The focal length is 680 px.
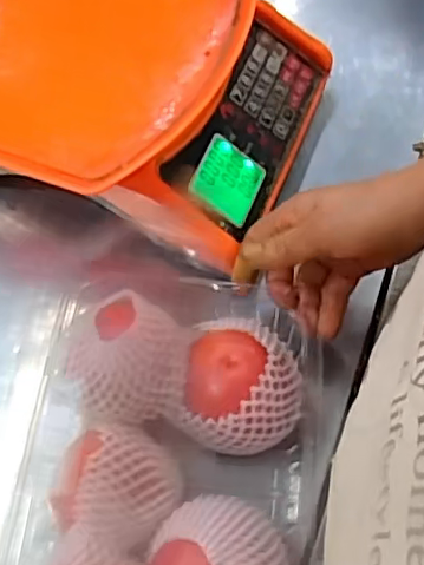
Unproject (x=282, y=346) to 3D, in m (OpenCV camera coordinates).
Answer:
(0.050, 0.044, 0.485)

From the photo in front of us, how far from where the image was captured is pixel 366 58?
0.637 m

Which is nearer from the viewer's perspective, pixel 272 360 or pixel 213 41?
pixel 272 360

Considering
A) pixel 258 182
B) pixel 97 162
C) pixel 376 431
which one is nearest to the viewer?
pixel 376 431

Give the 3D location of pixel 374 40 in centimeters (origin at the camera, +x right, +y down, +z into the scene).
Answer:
(16.1, -23.9, 64.9)

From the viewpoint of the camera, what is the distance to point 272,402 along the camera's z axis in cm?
44.7

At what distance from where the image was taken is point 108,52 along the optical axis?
511mm

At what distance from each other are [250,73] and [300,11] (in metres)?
0.155

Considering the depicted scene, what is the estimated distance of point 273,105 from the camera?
22.20 inches

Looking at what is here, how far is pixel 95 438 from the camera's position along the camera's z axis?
444mm

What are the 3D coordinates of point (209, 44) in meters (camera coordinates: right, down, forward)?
(-0.002, -0.185, 0.512)

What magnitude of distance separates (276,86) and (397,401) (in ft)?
1.210

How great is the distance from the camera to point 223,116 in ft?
1.765

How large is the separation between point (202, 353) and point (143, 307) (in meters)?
0.052

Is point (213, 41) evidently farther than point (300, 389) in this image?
Yes

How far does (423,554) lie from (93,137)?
13.89 inches

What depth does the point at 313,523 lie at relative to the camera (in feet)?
1.513

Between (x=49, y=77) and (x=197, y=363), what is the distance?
0.240 metres

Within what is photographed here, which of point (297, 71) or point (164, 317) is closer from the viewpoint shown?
point (164, 317)

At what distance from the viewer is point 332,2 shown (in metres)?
0.669

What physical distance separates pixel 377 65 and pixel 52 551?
494 mm

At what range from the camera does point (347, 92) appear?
616 millimetres

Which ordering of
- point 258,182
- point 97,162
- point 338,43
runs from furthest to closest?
1. point 338,43
2. point 258,182
3. point 97,162
